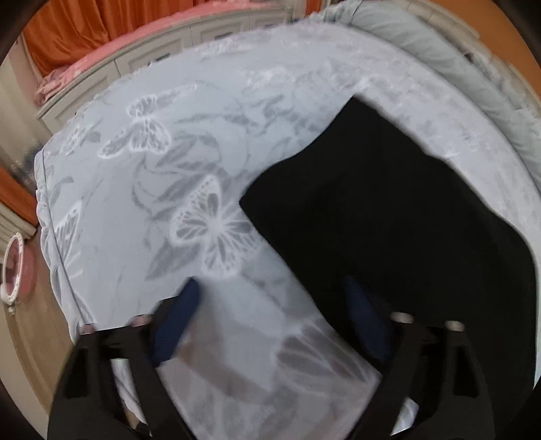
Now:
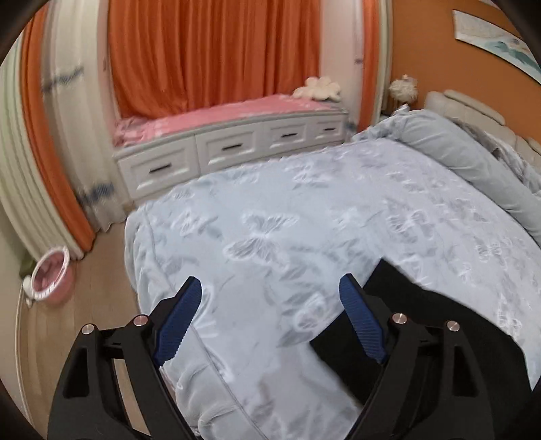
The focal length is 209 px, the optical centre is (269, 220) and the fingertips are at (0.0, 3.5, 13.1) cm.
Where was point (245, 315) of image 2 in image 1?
[108, 233]
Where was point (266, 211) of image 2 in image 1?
[157, 92]
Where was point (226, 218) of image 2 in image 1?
[110, 116]
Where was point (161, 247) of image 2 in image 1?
[50, 180]
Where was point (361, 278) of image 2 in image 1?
[290, 143]
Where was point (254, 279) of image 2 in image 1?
[123, 175]
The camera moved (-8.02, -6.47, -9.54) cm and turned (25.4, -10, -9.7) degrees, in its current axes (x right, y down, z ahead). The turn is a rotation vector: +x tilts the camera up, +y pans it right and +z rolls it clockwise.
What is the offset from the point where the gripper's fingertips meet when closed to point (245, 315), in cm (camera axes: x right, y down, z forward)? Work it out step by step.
Same point in image 1: (108, 233)
Lens distortion: too large to triangulate
Estimated depth ≈ 23.1 cm
Right of the camera ≈ -2.8 cm
Down from the camera ≈ 11.5 cm
From the fingertips = (right, down, depth) - fingertips = (-2.8, 11.5, 23.1) - (0.0, 3.5, 13.1) = (-2.8, 8.0, 10.0) cm
If I closed now, would that point be between the fingertips? no
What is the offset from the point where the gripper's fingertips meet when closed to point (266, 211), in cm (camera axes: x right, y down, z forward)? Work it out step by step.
Same point in image 1: (157, 92)
Lens distortion: too large to triangulate
Estimated depth ≈ 39.1 cm
Right of the camera ≈ -0.4 cm
Down from the camera ≈ -1.6 cm
From the fingertips = (right, down, depth) - fingertips = (-0.4, -1.6, 39.1) - (0.0, 3.5, 13.1) = (-0.4, -5.1, 26.0) cm
If I closed now, would that point be between the fingertips? no
